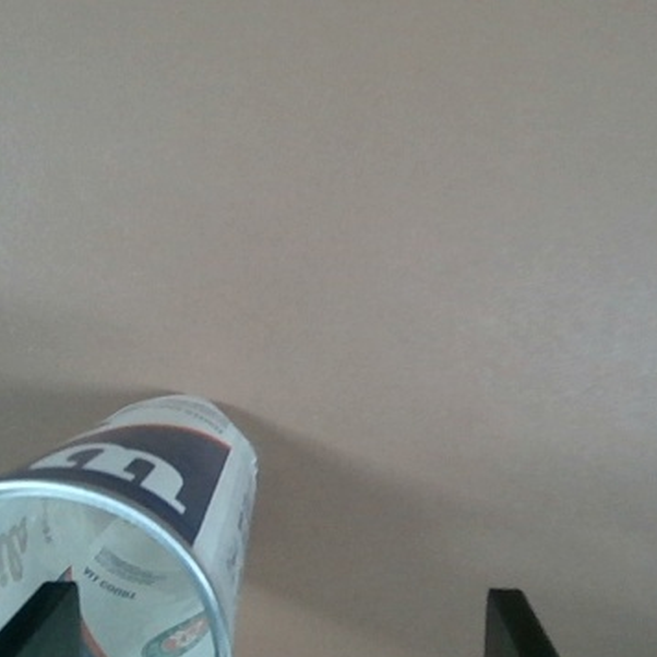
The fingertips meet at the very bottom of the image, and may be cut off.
**What's the horizontal offset of the tennis can at (131, 519) from the tool tip in this view? Reply in plain English.**
2.9 cm left to line up with the tennis can at (131, 519).

**Using the camera on the wrist, should the hand be nudged up or down to point right at the tennis can at (131, 519)? Reply in plain English.**
Head up to aim at the tennis can at (131, 519).

